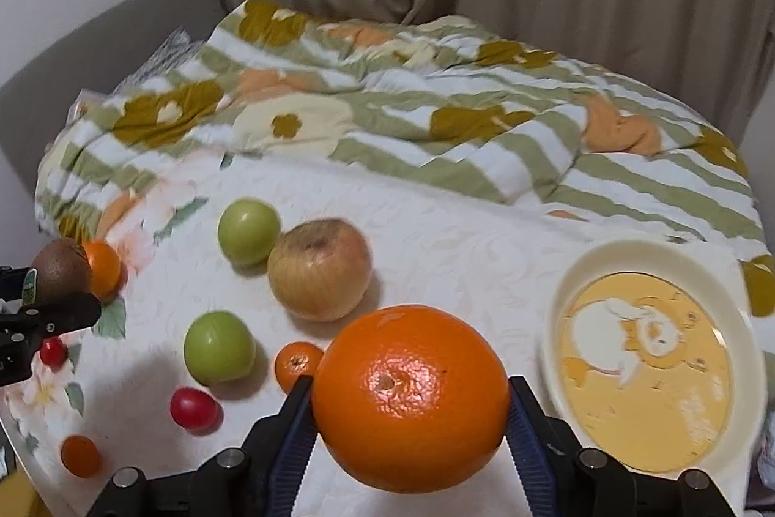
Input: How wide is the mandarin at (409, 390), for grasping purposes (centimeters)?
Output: About 5.5 cm
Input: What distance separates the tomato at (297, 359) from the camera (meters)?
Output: About 0.220 m
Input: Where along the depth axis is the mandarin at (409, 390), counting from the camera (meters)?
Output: About 0.093 m
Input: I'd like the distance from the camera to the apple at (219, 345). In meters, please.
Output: About 0.210 m
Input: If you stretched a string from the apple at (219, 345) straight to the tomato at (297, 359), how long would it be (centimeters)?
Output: About 5.1 cm
